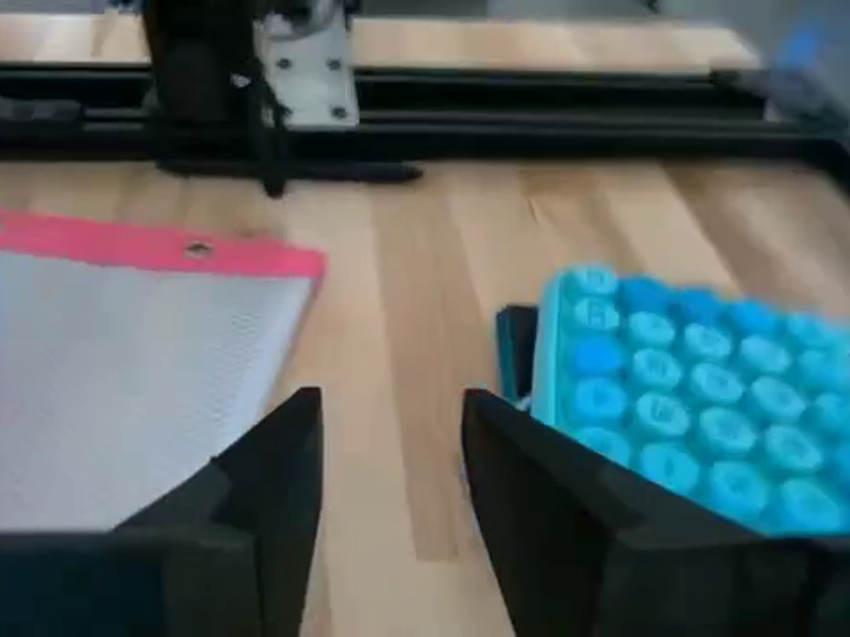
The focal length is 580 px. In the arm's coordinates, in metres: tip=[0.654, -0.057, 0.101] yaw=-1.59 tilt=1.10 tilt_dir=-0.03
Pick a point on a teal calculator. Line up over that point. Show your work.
Teal calculator: pixel (741, 399)
Where the gripper would land: (370, 591)
Error right in the image ≈ 0.127 m
Error up in the image ≈ 0.050 m
Image right, in the arm's axes = (cos(yaw), sin(yaw)) = (cos(-1.59), sin(-1.59)) = (-0.019, -1.000)
Image up, in the arm's axes = (-sin(yaw), cos(yaw)) = (1.000, -0.019)
Move = error right × image right + error up × image up = 0.127 × (-0.019, -1.000) + 0.050 × (1.000, -0.019) = (0.048, -0.128) m
Target = tip + move = (0.654, -0.057) + (0.048, -0.128) = (0.702, -0.185) m
Distance to move = √(0.048² + (-0.128)²) = 0.137 m
Already lined up (within 0.02 m)? 0.137 ≥ 0.02, so no
